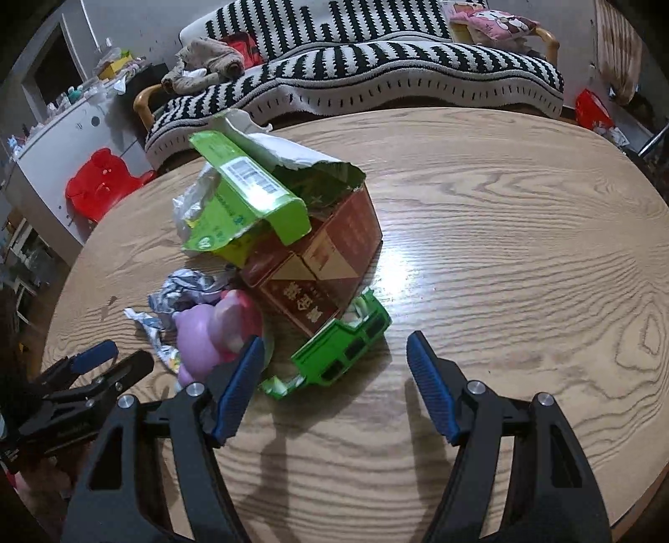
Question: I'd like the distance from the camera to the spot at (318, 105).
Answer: Roughly 648 millimeters.

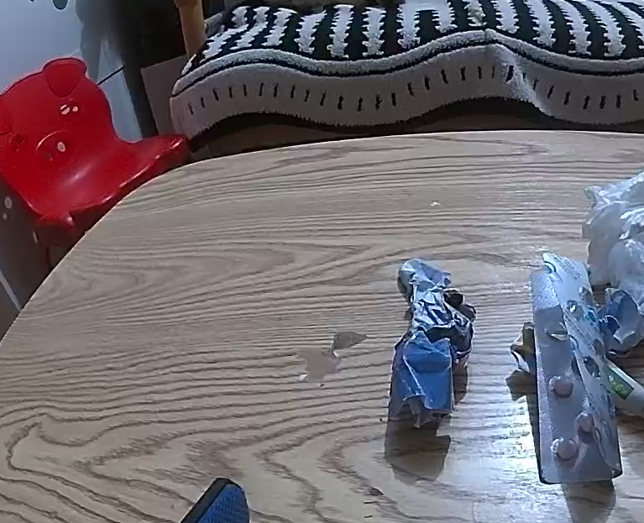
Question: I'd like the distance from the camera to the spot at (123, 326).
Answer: Roughly 347 millimeters.

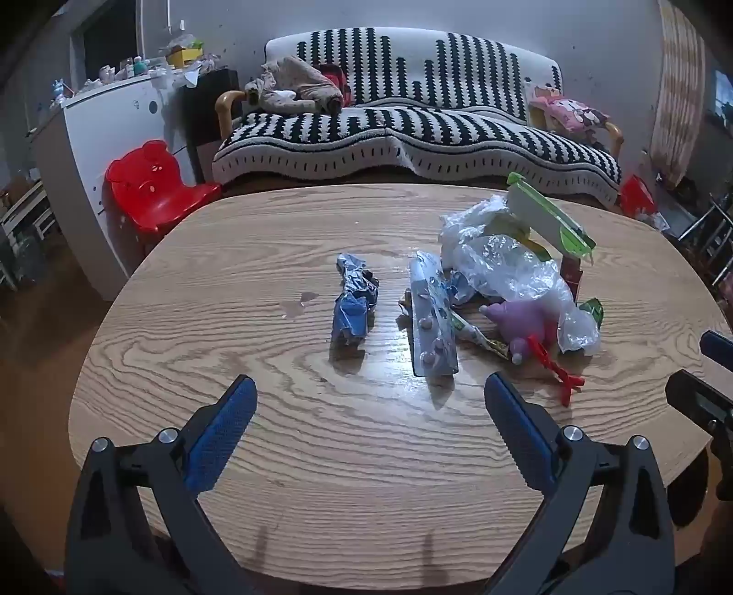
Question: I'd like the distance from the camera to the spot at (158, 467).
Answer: Roughly 48 millimeters.

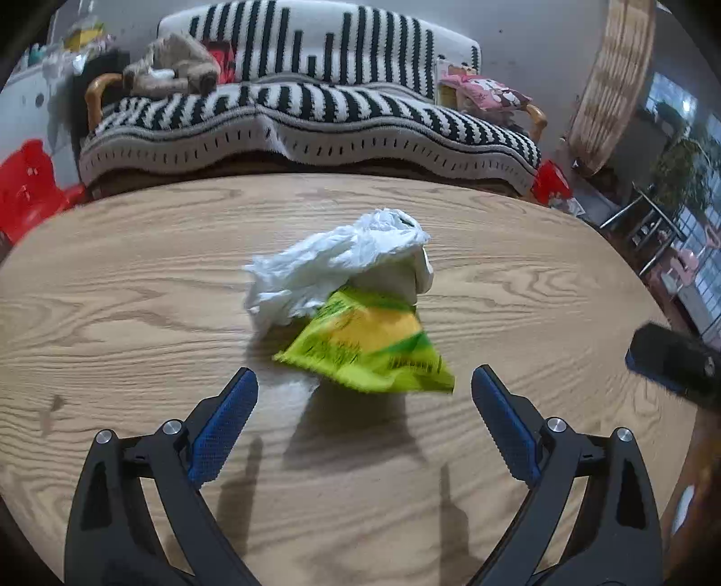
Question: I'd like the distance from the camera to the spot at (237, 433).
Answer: Roughly 87 millimeters.

